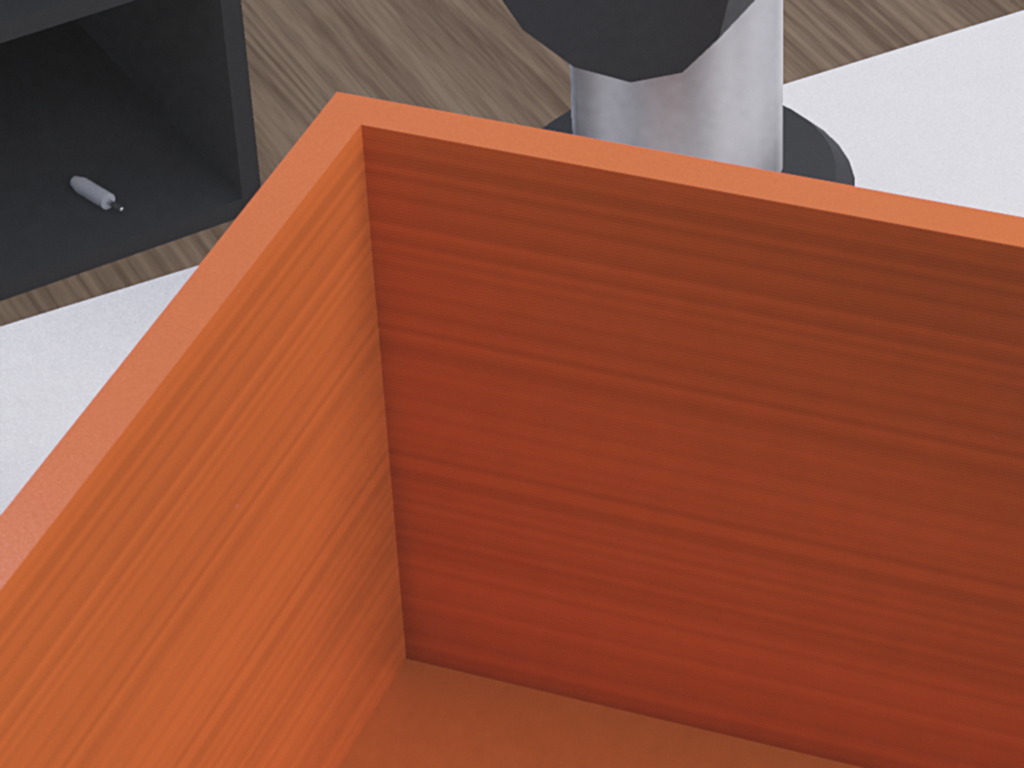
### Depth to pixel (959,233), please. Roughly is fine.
53 cm

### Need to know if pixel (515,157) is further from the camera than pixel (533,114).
no

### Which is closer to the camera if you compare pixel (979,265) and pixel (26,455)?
pixel (979,265)

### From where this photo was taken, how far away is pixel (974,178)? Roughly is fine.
76 cm

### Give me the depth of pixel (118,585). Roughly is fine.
51 cm

